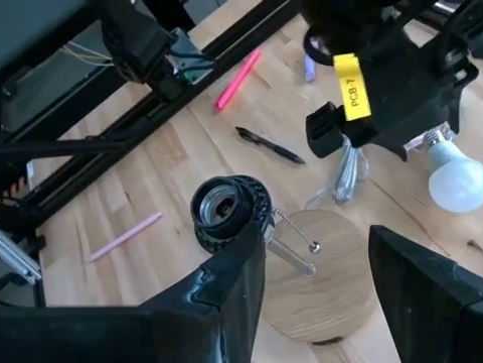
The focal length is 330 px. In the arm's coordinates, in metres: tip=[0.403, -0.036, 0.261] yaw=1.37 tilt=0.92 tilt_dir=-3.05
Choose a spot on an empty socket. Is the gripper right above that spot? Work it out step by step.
Empty socket: pixel (225, 206)
Spot straight below the gripper: (392, 320)
Error right in the picture ≈ -0.064 m
Error up in the picture ≈ 0.040 m
Picture right, in the arm's axes = (cos(yaw), sin(yaw)) = (cos(1.37), sin(1.37)) = (0.199, 0.980)
Picture up, in the arm's axes = (-sin(yaw), cos(yaw)) = (-0.980, 0.199)
Move = error right * picture right + error up * picture up = -0.064 * (0.199, 0.980) + 0.040 * (-0.980, 0.199) = (-0.052, -0.055) m
New position = tip + move = (0.403, -0.036) + (-0.052, -0.055) = (0.351, -0.091) m
Length of the move = sqrt((-0.052)^2 + (-0.055)^2) = 0.076 m
Lined up (within 0.02 m)? 0.076 >= 0.02, so no
